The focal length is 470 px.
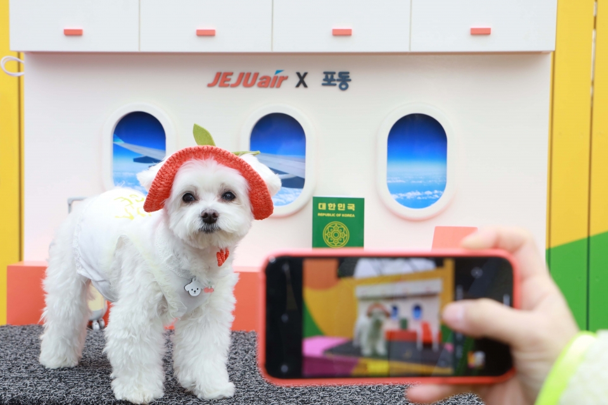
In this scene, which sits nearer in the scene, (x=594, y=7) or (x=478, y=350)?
(x=478, y=350)

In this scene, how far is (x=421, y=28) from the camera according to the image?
2.64 meters

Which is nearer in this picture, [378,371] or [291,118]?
[378,371]

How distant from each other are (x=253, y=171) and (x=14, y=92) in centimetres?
246

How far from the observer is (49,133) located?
294 centimetres

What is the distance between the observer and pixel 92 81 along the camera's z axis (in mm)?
2918

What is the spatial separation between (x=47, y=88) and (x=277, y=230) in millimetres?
1702

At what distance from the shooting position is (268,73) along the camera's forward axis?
2846 millimetres

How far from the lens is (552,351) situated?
66 cm

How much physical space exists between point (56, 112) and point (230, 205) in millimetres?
2001

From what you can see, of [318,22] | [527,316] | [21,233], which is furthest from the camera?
[21,233]

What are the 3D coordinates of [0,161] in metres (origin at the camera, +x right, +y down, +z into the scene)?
(-2.05, -0.28, 3.14)

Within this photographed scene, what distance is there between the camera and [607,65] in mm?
2789

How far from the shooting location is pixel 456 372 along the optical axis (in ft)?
2.41

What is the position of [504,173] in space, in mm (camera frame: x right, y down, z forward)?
(1209, -178, 2807)

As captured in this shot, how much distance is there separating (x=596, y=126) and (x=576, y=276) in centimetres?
92

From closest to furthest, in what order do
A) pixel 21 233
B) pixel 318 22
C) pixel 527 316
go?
pixel 527 316, pixel 318 22, pixel 21 233

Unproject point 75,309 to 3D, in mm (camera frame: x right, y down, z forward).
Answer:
(-1009, 472, 2057)

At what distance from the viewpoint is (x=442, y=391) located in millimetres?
747

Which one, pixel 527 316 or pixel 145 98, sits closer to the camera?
pixel 527 316

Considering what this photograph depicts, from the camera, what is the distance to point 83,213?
2033 millimetres

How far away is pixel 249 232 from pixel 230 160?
1378 millimetres

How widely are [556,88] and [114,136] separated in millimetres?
2735
